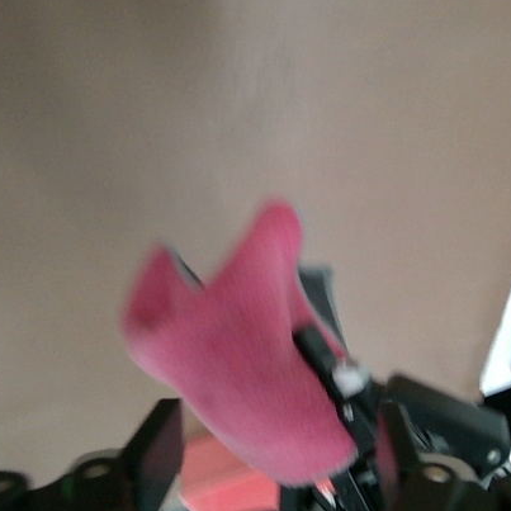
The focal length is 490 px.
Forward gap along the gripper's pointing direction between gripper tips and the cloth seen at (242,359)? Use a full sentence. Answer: Looking down the gripper's axis, the fingertips are behind the cloth seen at (242,359) by 5.0 cm.
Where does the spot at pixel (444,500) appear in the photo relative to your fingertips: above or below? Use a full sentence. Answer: The spot at pixel (444,500) appears below the fingertips in the photo.
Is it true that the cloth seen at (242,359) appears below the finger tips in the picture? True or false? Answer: False.
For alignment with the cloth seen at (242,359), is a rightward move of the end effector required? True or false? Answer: false
